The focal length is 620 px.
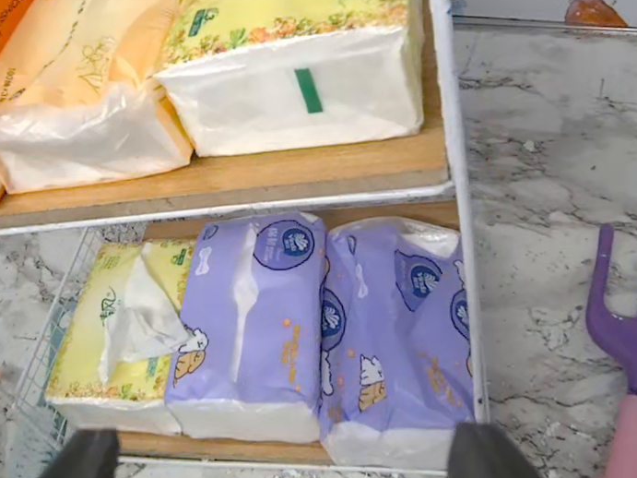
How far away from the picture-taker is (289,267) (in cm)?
43.8

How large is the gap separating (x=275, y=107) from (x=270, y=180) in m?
0.028

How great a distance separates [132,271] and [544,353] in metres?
0.299

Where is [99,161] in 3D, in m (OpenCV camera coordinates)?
(-0.088, -0.030, 0.240)

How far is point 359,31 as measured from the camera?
19.5 centimetres

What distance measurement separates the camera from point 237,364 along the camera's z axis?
1.344 ft

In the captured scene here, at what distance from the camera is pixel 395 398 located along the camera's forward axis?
0.386 m

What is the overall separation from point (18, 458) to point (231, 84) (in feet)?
1.268

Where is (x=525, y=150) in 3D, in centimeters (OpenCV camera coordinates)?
(17.8, -7.5, 54.8)

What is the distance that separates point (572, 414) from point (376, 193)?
0.861 feet

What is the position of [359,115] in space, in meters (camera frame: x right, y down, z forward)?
(0.014, -0.043, 0.223)

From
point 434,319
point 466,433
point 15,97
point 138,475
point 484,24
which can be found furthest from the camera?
point 484,24

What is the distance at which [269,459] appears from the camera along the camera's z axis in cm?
44.0

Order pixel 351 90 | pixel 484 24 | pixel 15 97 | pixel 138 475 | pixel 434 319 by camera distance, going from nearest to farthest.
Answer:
pixel 351 90, pixel 15 97, pixel 434 319, pixel 138 475, pixel 484 24

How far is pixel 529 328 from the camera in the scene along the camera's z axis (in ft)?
1.512

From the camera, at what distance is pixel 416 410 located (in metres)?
0.379

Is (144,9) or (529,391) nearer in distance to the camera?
(144,9)

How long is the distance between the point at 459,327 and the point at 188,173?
22.3cm

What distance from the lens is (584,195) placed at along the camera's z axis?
510mm

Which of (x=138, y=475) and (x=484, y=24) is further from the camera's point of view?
(x=484, y=24)

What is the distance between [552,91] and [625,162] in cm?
9.7

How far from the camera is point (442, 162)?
22.2 centimetres

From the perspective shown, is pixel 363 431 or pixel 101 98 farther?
pixel 363 431
